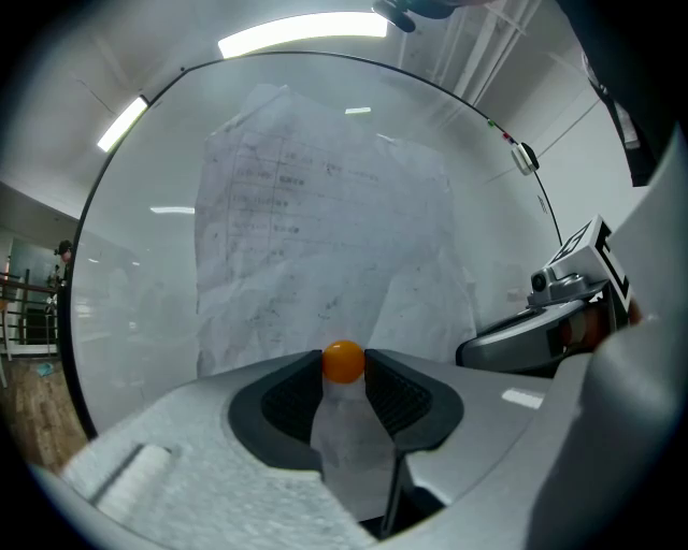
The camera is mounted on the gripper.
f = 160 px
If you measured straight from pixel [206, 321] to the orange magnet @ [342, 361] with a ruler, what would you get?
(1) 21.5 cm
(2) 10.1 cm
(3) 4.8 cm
2
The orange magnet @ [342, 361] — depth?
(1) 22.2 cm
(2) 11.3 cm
2
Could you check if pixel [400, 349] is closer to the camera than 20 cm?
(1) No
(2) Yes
2
